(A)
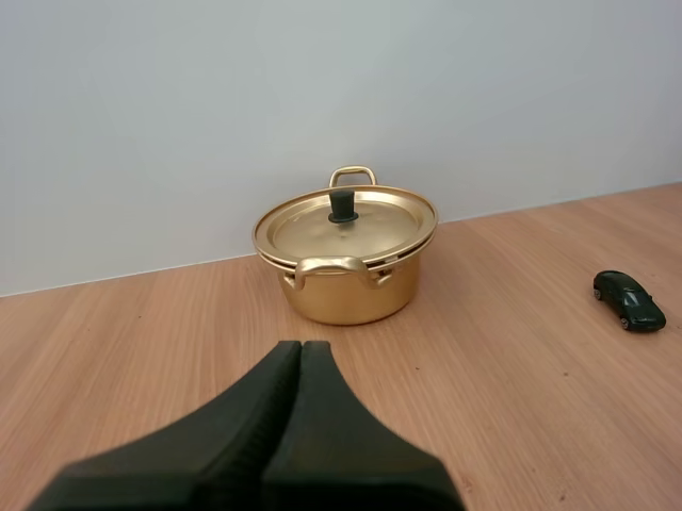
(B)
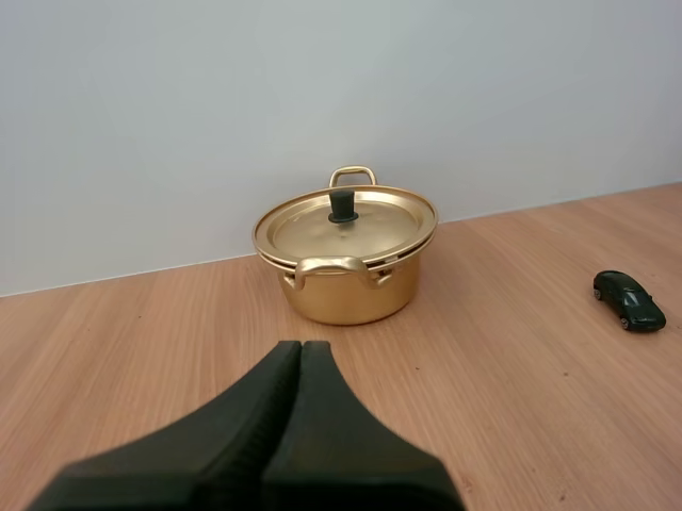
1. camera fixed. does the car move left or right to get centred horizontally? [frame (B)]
left
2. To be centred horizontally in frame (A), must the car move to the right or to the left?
left
